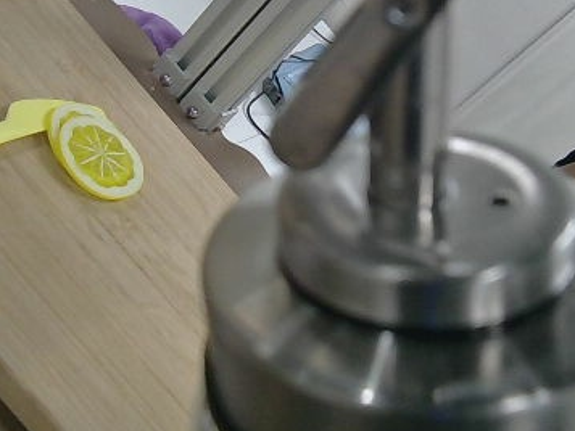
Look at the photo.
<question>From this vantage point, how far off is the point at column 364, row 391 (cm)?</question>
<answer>It's about 15.3 centimetres away.</answer>
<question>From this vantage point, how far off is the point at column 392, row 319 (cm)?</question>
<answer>It's about 15.9 centimetres away.</answer>
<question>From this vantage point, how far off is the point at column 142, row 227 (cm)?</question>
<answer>It's about 45.5 centimetres away.</answer>
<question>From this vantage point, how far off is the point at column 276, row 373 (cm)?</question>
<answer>It's about 16.1 centimetres away.</answer>
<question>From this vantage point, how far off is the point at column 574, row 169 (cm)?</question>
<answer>It's about 144.8 centimetres away.</answer>
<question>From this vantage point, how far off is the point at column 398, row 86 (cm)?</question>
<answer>It's about 15.3 centimetres away.</answer>
